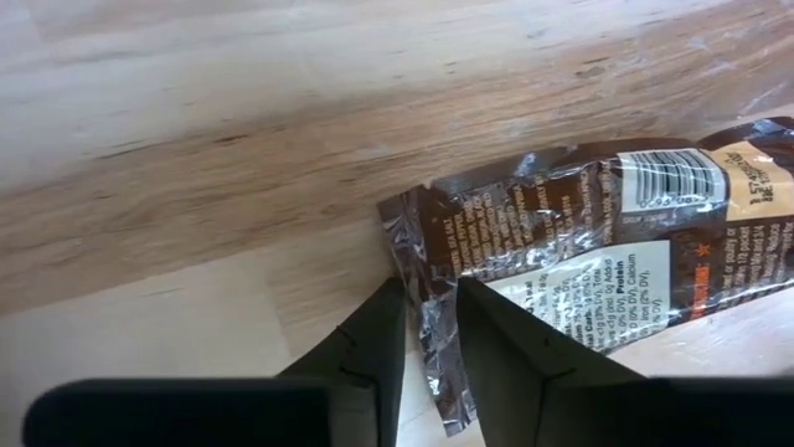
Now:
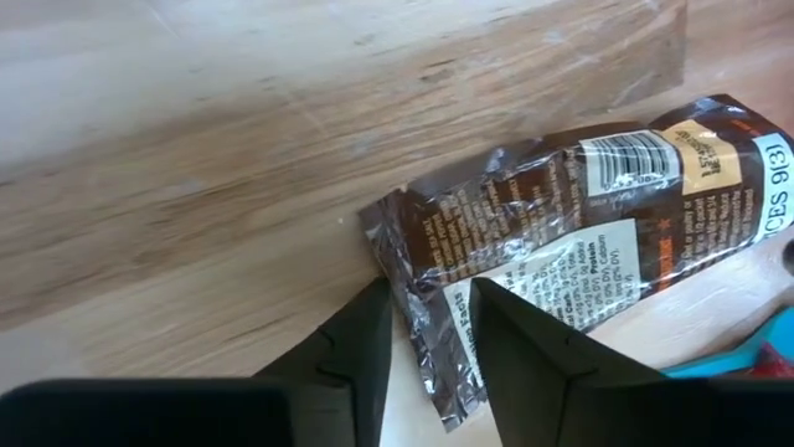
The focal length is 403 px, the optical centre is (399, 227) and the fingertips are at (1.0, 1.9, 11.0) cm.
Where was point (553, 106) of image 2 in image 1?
[685, 109]
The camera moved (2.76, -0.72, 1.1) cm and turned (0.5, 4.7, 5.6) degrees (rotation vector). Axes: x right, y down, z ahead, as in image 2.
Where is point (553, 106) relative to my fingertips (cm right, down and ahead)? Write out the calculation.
Match in image 1: (685, 109)
Lens distortion: small
Without the rotation = (685, 109) rotated by (-0.5, -4.7, -5.6) degrees = (626, 94)
Disparity in x = 626 - 553 = 73 px
Pixels from centre = 626 - 399 = 227 px
Depth = (focal length × move right - pixels from centre × move ahead) / disparity = (403 × 2.76 - 227 × 1.1) / 73 = (1112.28 - 249.7) / 73 = 862.58 / 73 = 11.8 cm
Right of the camera = (x - centre x) × depth / focal length = (553 - 399) × 11.8 / 403 = 4.5 cm
Down from the camera = (y - centre y) × depth / focal length = (106 - 227) × 11.8 / 403 = -3.5 cm
From the fingertips = (right, down, depth) - fingertips = (4.5, -3.5, 11.8) - (1.0, 1.9, 11.0) = (3.5, -5.4, 0.8) cm
Would the fingertips close on that exact spot? no
